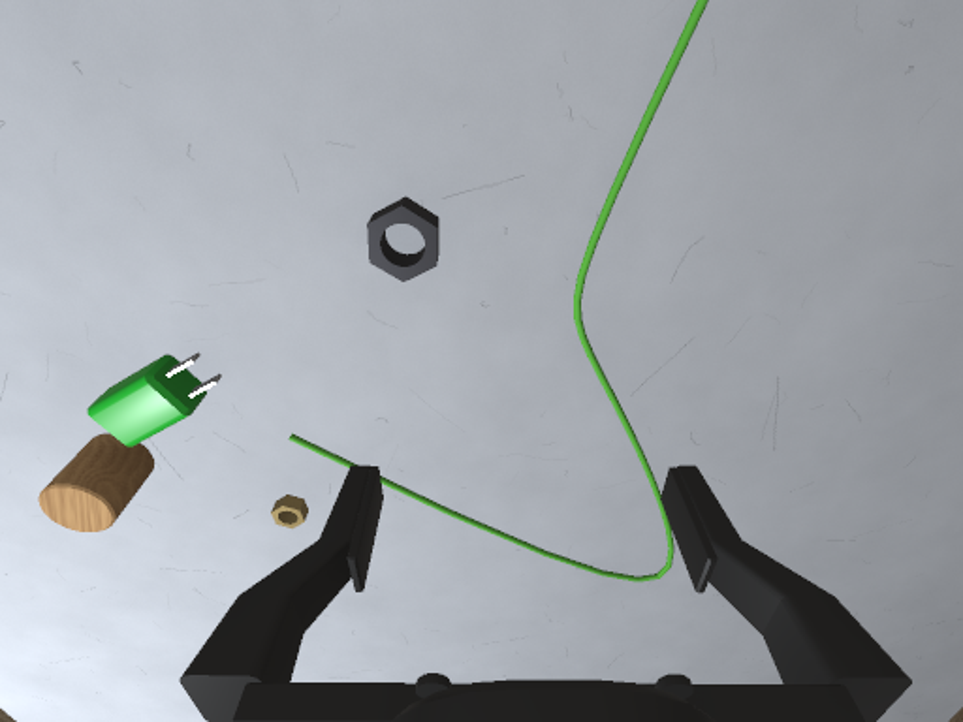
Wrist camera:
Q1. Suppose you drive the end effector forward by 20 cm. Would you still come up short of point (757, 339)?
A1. No.

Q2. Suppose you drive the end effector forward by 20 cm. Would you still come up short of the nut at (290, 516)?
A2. No.

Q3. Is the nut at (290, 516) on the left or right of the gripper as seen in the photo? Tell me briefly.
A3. The nut at (290, 516) lies to the gripper's left.

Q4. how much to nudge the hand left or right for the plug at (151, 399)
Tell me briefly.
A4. The TCP must translate sideways to align with the plug at (151, 399), by 15.1 cm left.

